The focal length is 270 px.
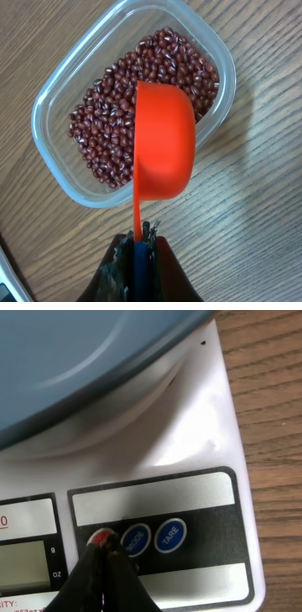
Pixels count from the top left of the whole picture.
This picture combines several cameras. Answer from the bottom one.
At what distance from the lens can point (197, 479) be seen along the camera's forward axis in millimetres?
114

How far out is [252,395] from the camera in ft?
0.463

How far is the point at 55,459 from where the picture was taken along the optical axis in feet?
0.363

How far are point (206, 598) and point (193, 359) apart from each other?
9.8cm

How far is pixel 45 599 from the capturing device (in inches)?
4.33

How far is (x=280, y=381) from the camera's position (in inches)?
5.58

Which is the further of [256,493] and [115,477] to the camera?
[256,493]

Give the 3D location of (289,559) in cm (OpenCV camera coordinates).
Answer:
(6.1, 4.4, 13.2)

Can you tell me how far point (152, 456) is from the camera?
0.113 m

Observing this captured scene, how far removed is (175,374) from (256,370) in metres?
0.049

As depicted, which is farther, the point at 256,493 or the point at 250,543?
the point at 256,493

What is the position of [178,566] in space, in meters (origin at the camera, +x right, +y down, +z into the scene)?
(0.011, 0.043, 0.113)

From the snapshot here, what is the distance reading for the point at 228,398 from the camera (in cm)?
11.8

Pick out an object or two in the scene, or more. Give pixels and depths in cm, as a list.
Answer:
- scale (190,436): 11.5 cm

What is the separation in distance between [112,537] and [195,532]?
33mm

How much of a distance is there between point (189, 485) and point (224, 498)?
14 mm

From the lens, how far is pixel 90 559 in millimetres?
77
